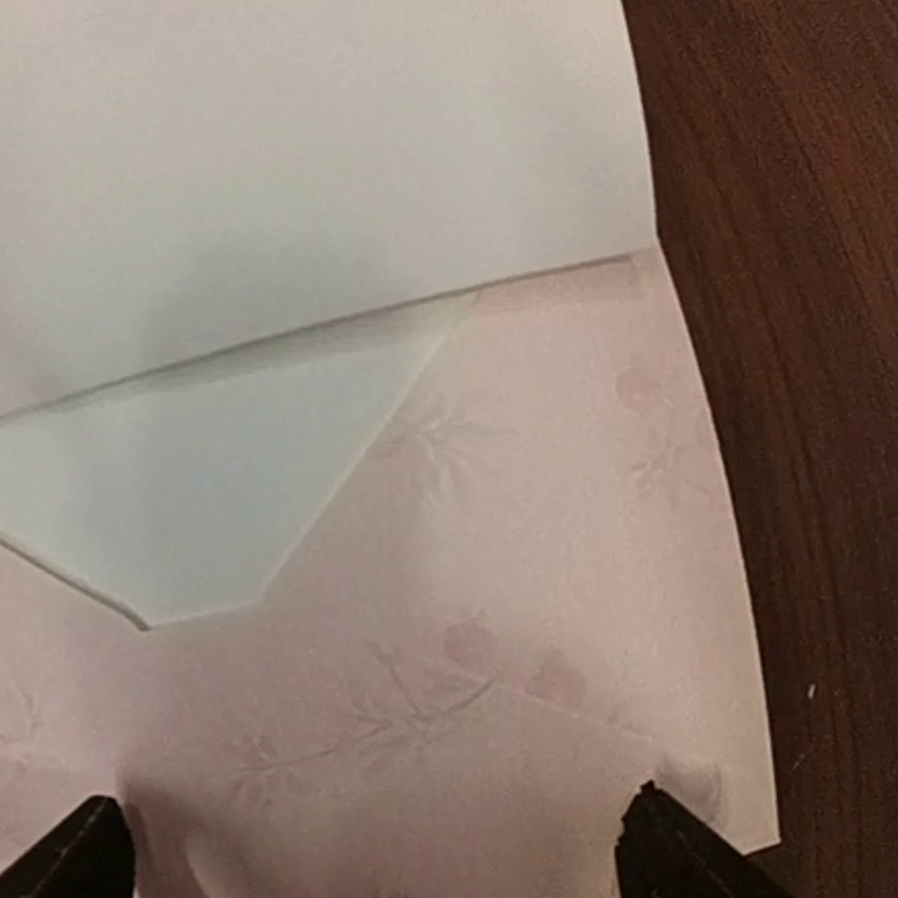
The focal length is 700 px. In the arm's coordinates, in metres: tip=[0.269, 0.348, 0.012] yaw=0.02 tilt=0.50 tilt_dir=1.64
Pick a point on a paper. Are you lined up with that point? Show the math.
Paper: at (389, 759)
Where the gripper would land: (377, 833)
Offset right in the image: about 0.002 m
Offset up in the image: about 0.012 m
Image right, in the arm's axes = (cos(yaw), sin(yaw)) = (cos(0.02), sin(0.02)) = (1.000, 0.020)
Image up, in the arm's axes = (-sin(yaw), cos(yaw)) = (-0.020, 1.000)
Move = offset right * image right + offset up * image up = 0.002 * (1.000, 0.020) + 0.012 * (-0.020, 1.000) = (0.002, 0.012) m
Goal = tip + move = (0.269, 0.348) + (0.002, 0.012) = (0.271, 0.360) m
Distance to move = sqrt(0.002^2 + 0.012^2) = 0.012 m
Lined up (within 0.02 m)? 0.012 < 0.02, so yes
